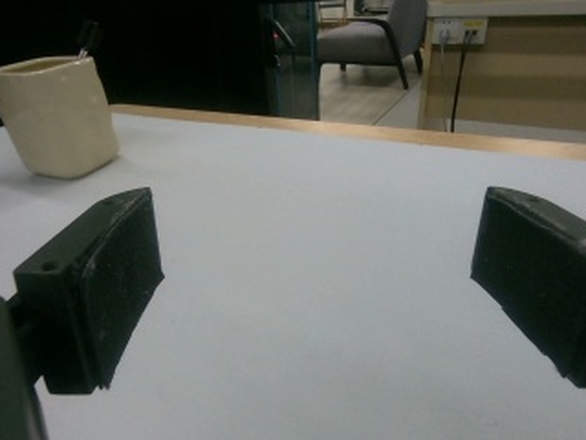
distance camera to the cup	37 centimeters
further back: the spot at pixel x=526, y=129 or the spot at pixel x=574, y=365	the spot at pixel x=526, y=129
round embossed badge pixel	no round embossed badge in this image
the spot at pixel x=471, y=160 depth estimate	38 centimeters
